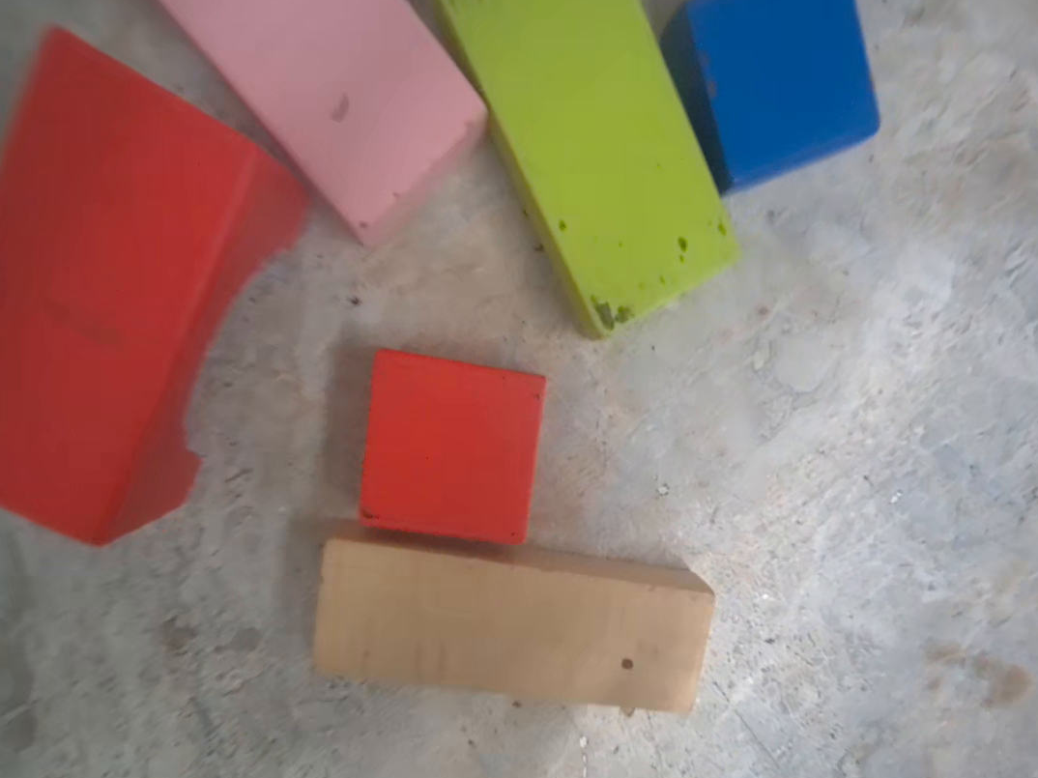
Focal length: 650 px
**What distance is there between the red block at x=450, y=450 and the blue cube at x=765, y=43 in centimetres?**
8.8 cm

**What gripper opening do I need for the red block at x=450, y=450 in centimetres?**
3.0 cm

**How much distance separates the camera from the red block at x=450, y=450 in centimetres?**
11.7 cm

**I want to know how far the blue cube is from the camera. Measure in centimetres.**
11.5 cm

